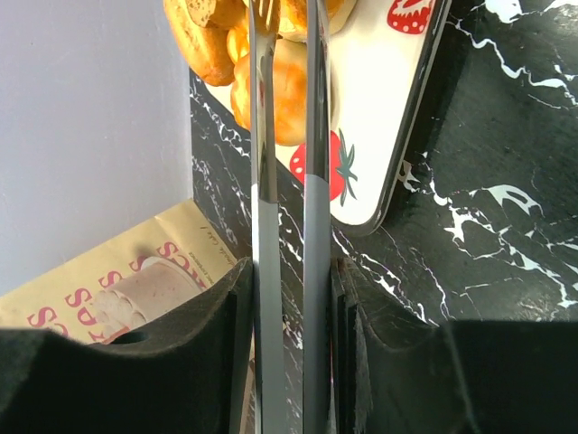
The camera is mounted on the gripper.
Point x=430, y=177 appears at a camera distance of 230mm.
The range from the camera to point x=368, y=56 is 248mm.
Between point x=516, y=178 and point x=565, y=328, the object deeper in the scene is point x=516, y=178.
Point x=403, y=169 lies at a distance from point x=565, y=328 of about 226mm.
